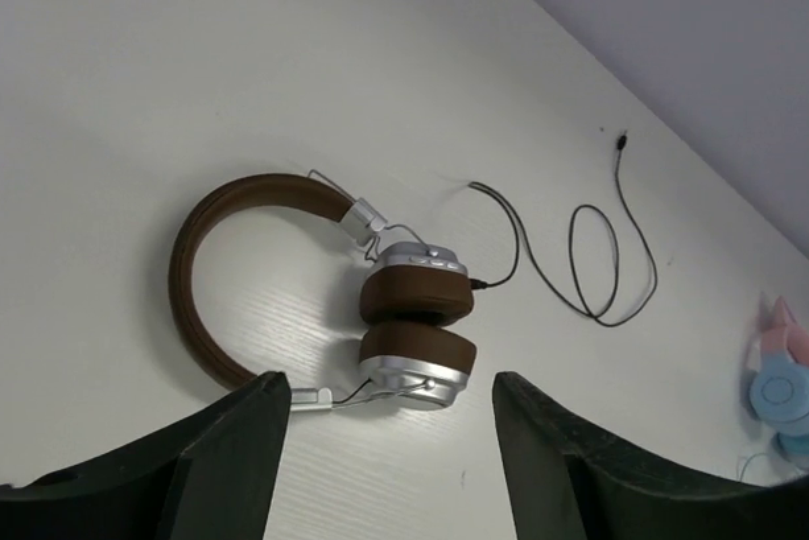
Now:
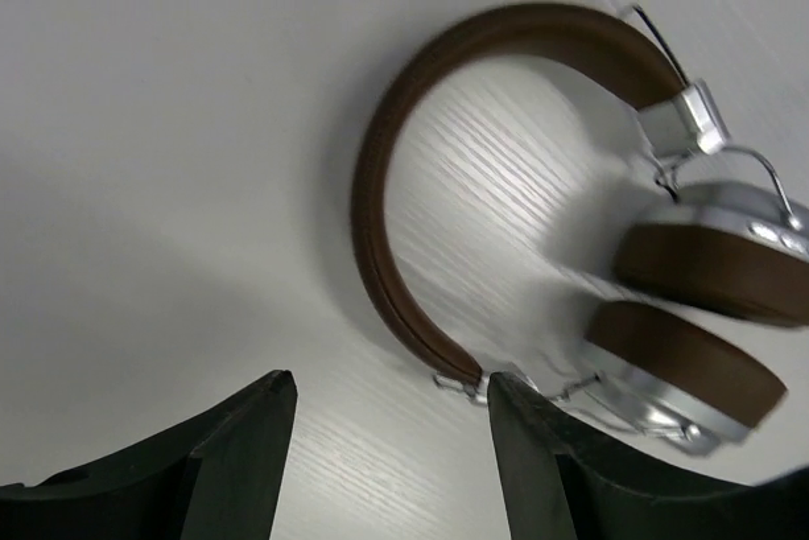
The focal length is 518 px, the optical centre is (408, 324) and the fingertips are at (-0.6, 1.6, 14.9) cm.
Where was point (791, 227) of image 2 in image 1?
[432, 255]
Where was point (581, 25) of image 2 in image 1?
[285, 183]
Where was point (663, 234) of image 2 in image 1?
[374, 279]
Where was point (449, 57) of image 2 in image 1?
[212, 209]
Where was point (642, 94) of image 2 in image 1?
[335, 213]
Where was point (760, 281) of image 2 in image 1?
[429, 285]
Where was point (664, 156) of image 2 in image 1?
[365, 244]
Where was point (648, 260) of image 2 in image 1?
[372, 296]
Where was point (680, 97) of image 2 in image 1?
[352, 208]
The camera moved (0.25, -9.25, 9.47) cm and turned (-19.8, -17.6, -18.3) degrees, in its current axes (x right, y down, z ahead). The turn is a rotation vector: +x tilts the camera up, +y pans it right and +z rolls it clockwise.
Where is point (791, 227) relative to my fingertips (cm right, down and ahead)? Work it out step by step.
Same point in image 1: (432, 255)
Lens distortion: small
Without the rotation = (432, 255) rotated by (19.8, 17.6, 18.3) degrees = (669, 87)
Shift in y = 87 − 227 = -140 px
Pixels from centre = 87 − 324 = -237 px
Depth = (focal length × move down − pixels from centre × move ahead) ÷ shift = (518 × (-9.25) − (-237) × 9.47) ÷ (-140) = (-4791.5 − (-2244.39)) ÷ (-140) = -2547.11 ÷ (-140) = 18.2 cm
Right of the camera = (x − centre x) × depth ÷ focal length = (791 − 408) × 18.2 ÷ 518 = 13.5 cm
Down from the camera = (y − centre y) × depth ÷ focal length = (227 − 324) × 18.2 ÷ 518 = -3.4 cm
Offset = (right, down, depth) − fingertips = (13.5, -3.4, 18.2) − (-0.6, 1.6, 14.9) = (14.1, -5.0, 3.3) cm
Between the fingers? no
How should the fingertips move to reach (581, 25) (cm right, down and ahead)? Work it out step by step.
Same point in image 1: (285, 183)
Lens distortion: small
Without the rotation = (285, 183) rotated by (19.8, 17.6, 18.3) degrees = (529, -46)
Shift in y = -46 − 25 = -71 px
Pixels from centre = -46 − 324 = -370 px
Depth = (focal length × move down − pixels from centre × move ahead) ÷ shift = (518 × (-9.25) − (-370) × 9.47) ÷ (-71) = (-4791.5 − (-3503.9)) ÷ (-71) = -1287.6 ÷ (-71) = 18.1 cm
Right of the camera = (x − centre x) × depth ÷ focal length = (581 − 408) × 18.1 ÷ 518 = 6.0 cm
Down from the camera = (y − centre y) × depth ÷ focal length = (25 − 324) × 18.1 ÷ 518 = -10.4 cm
Offset = (right, down, depth) − fingertips = (6.0, -10.4, 18.1) − (-0.6, 1.6, 14.9) = (6.6, -12.0, 3.2) cm
Between the fingers? no
